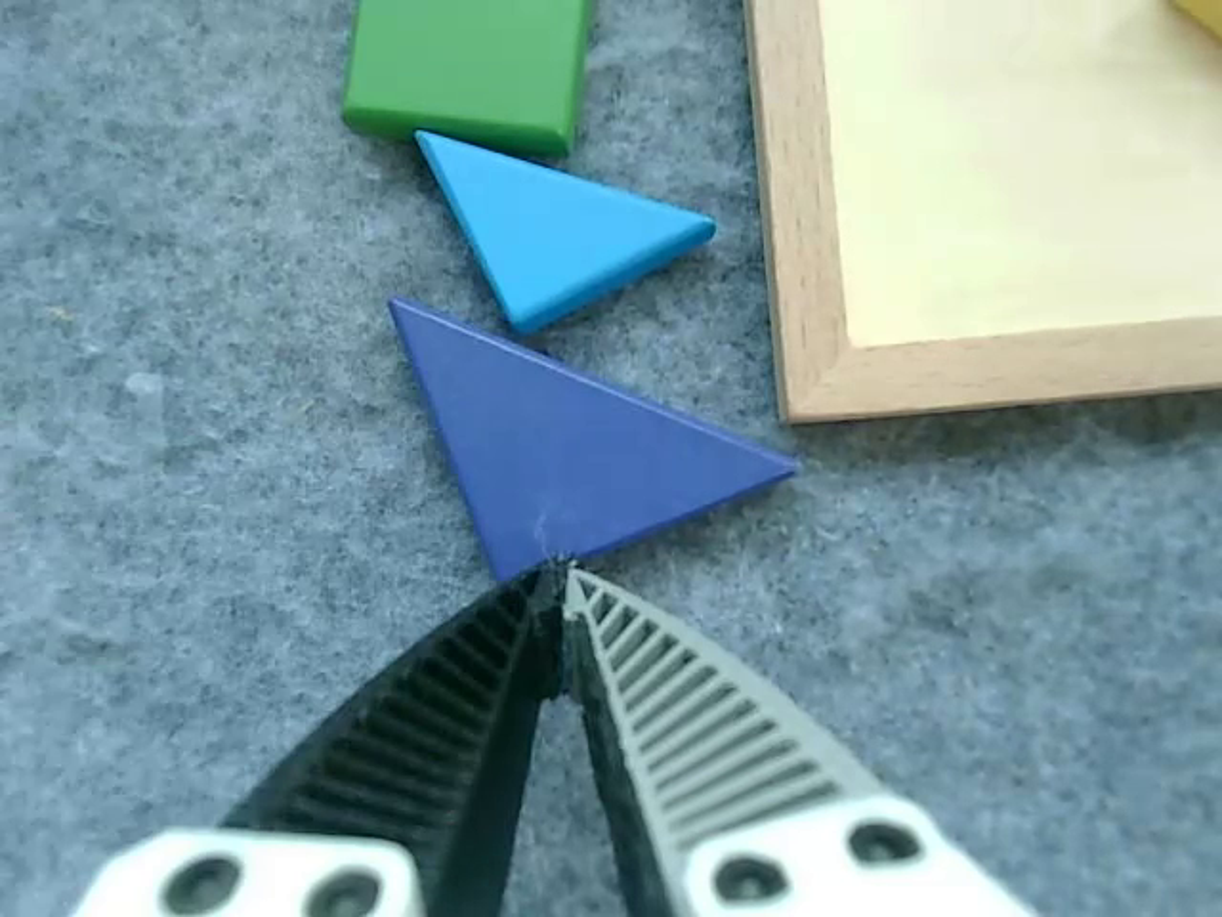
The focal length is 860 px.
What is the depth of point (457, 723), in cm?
9.4
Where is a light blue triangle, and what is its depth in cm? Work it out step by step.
Position in the image: (556, 237)
Edges: (520, 331), (568, 174)
Size in the image = √((568 − 520)² + (331 − 174)²) = 164 px
Actual size ≈ 2.5 cm
Distance = focal length × actual size / size in the image = 860 × 2.5 / 164 = 13.1 cm
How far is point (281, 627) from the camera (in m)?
0.13
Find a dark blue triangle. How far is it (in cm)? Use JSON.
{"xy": [564, 449], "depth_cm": 12.4}
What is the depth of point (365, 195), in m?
0.14
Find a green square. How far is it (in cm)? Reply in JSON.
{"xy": [468, 65], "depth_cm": 12.9}
